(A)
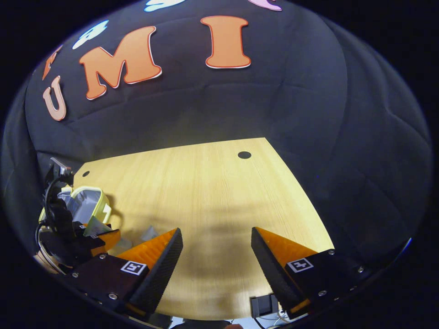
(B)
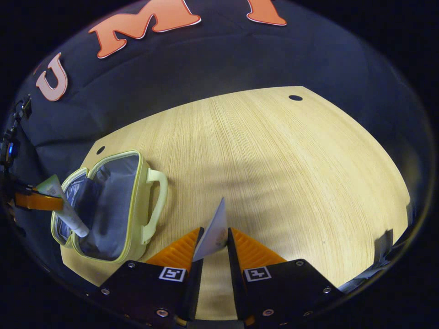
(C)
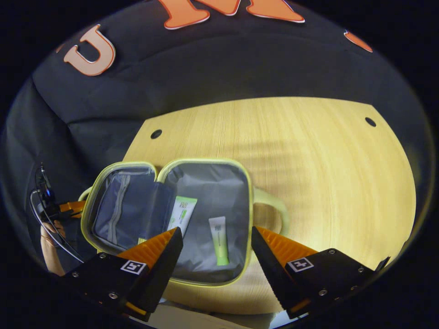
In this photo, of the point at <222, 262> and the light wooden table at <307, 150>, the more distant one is the light wooden table at <307, 150>.
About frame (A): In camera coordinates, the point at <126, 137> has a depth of 61.5 cm.
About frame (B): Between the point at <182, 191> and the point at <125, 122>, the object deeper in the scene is the point at <125, 122>.
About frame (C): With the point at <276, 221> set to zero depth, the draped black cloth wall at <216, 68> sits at 9.0 cm.
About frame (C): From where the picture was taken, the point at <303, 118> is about 43.0 cm away.
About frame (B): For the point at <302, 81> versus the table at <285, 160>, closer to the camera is the table at <285, 160>.
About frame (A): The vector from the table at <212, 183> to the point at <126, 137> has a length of 50.2 cm.
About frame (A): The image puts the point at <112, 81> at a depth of 37.5 cm.
